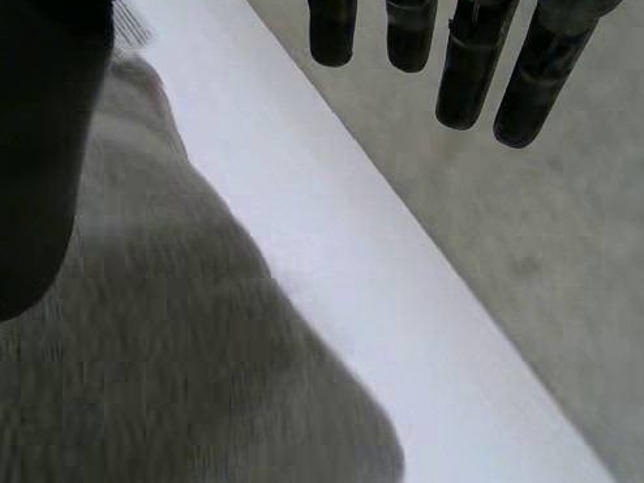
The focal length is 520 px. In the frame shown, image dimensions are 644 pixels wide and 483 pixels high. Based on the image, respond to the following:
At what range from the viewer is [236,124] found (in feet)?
1.52

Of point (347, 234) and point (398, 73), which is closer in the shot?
point (347, 234)

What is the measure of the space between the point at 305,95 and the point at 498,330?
383mm

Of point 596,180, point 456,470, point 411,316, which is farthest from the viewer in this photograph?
point 596,180

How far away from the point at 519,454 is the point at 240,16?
0.62m

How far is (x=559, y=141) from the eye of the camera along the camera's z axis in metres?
0.59

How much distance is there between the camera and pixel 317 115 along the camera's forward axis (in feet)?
2.17

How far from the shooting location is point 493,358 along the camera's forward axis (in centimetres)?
54.4

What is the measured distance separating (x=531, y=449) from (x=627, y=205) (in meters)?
0.29

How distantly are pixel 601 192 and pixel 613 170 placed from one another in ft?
0.09

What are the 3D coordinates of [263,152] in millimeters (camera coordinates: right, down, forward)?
(-53, -81, 468)

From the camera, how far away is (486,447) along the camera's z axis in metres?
0.39

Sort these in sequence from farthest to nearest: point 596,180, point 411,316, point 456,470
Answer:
1. point 596,180
2. point 411,316
3. point 456,470

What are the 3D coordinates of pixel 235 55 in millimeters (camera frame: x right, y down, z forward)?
(-97, -208, 576)

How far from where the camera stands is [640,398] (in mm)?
561

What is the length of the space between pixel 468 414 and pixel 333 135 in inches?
14.91

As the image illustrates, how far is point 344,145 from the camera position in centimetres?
65.6

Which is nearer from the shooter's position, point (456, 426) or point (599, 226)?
point (456, 426)

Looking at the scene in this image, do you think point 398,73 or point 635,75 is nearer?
point 635,75

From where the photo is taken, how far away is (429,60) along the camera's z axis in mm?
656

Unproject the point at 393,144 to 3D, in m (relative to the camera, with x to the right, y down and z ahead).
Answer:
(0.094, -0.129, 0.688)

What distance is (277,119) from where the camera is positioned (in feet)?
1.78

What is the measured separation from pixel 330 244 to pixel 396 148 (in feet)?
0.94
